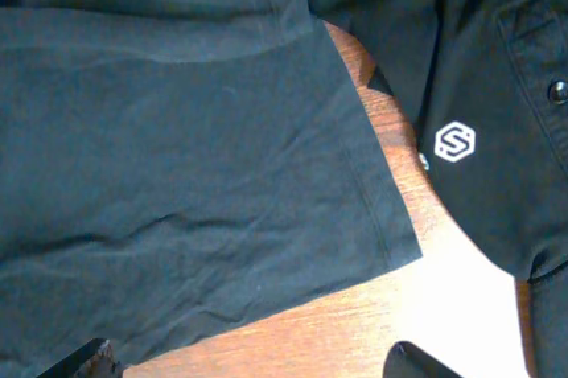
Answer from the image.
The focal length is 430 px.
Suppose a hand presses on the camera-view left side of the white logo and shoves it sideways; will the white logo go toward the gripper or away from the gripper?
away from the gripper

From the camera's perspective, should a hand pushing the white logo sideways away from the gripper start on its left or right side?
left

